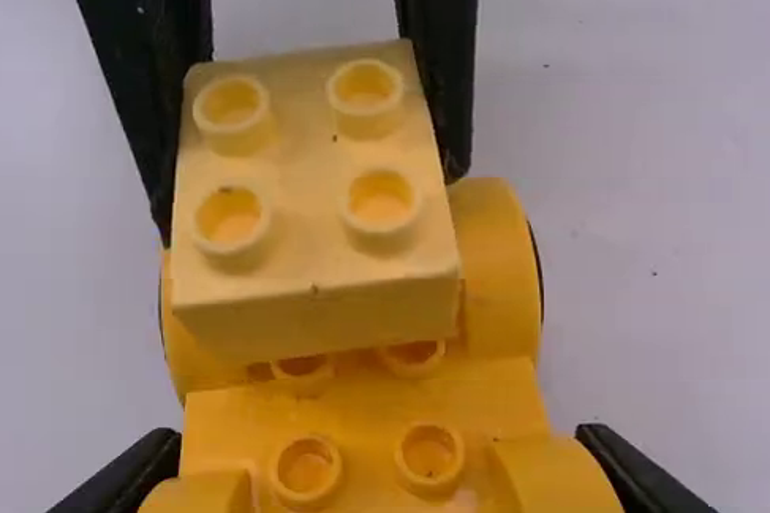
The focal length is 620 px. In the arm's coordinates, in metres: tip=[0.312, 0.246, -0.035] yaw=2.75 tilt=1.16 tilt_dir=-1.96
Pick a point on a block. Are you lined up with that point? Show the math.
Block: pixel (309, 187)
Spot straight below the gripper: (385, 462)
Gap right in the image ≈ -0.009 m
Gap up in the image ≈ 0.018 m
Image right, in the arm's axes = (cos(yaw), sin(yaw)) = (cos(2.75), sin(2.75)) = (-0.924, 0.382)
Image up, in the arm's axes = (-sin(yaw), cos(yaw)) = (-0.382, -0.924)
Move = gap right × image right + gap up × image up = -0.009 × (-0.924, 0.382) + 0.018 × (-0.382, -0.924) = (0.001, -0.020) m
Target = tip + move = (0.312, 0.246) + (0.001, -0.020) = (0.313, 0.226) m
Distance to move = √(0.001² + (-0.020)²) = 0.02002 m
Lined up (within 0.02 m)? 0.02002 ≥ 0.02, so no
